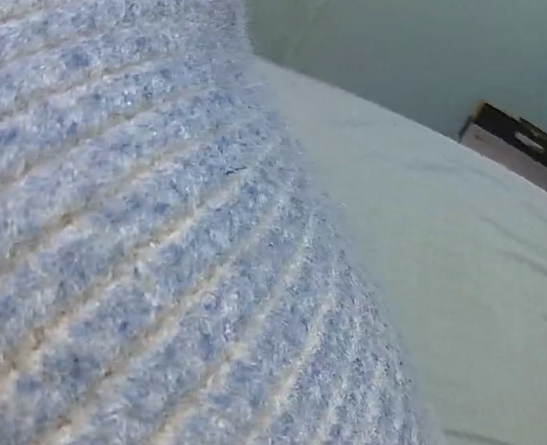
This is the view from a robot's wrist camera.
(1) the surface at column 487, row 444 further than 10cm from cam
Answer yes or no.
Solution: yes
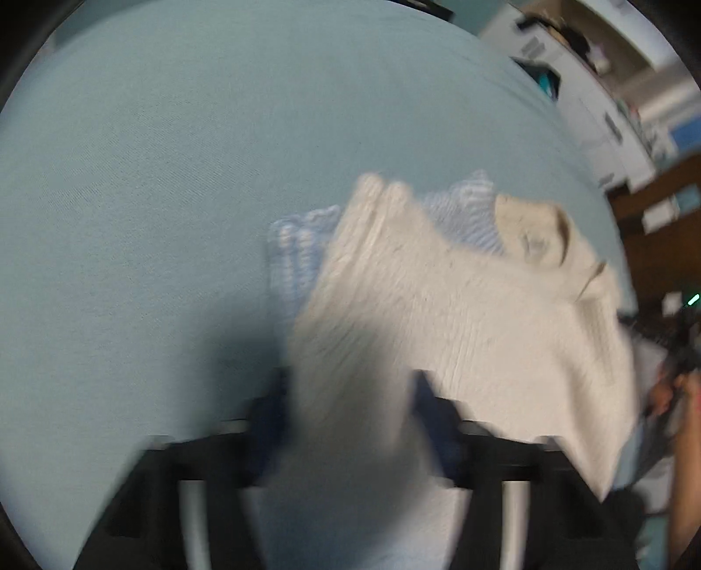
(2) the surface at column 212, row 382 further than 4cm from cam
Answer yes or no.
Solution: yes
